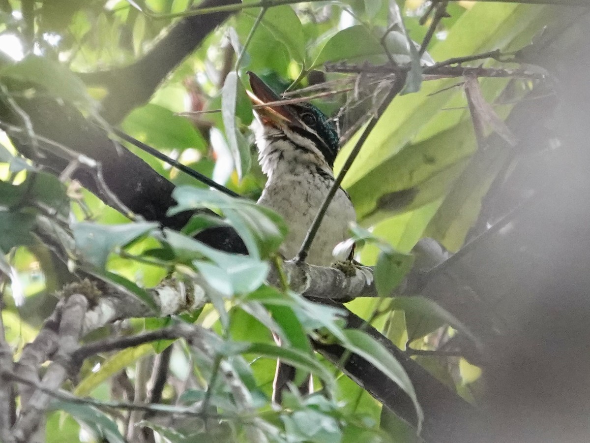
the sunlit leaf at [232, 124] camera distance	70.1 cm
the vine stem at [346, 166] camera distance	68.6 cm
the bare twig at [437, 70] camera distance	79.6 cm
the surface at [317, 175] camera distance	115.9 cm
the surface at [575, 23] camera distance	87.4 cm
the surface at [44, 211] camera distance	56.2 cm
